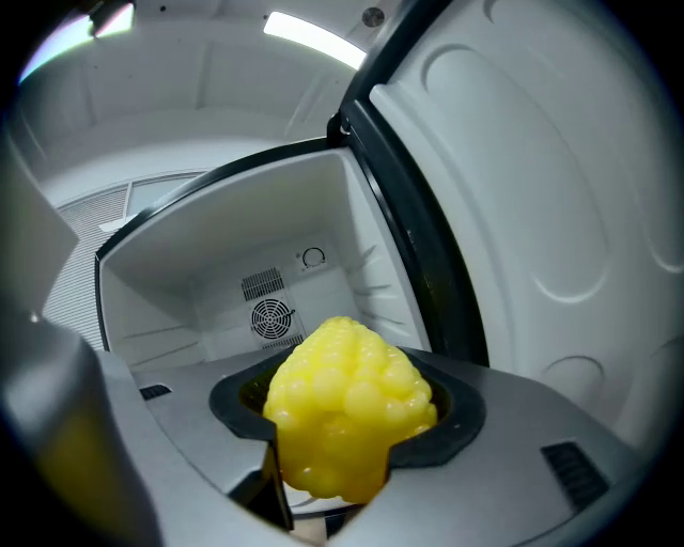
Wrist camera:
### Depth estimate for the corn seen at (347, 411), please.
About 60 millimeters

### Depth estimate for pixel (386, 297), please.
About 163 millimeters

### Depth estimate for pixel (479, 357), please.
About 67 millimeters

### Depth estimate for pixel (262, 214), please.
About 197 millimeters

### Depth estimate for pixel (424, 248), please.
About 87 millimeters

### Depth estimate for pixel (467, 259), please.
About 65 millimeters

